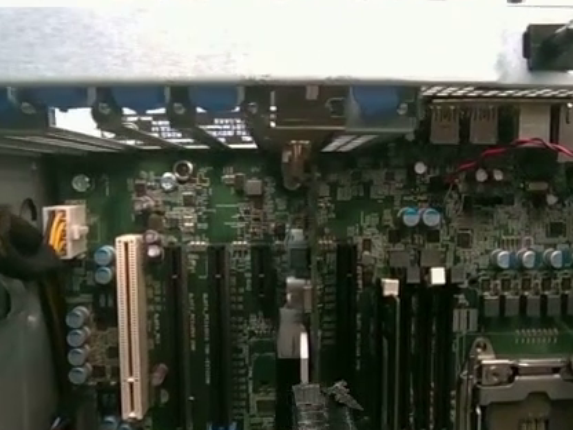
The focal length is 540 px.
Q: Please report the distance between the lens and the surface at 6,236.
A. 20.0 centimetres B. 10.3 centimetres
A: A. 20.0 centimetres
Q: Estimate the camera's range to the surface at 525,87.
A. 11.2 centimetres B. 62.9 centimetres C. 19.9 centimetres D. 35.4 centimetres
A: A. 11.2 centimetres
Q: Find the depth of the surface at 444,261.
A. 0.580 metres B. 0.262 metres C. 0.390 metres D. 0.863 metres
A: B. 0.262 metres
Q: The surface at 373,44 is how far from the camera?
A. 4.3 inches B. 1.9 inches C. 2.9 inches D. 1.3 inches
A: A. 4.3 inches
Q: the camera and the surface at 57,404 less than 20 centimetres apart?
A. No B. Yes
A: A. No
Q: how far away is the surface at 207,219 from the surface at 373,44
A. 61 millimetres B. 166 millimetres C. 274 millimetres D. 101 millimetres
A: B. 166 millimetres
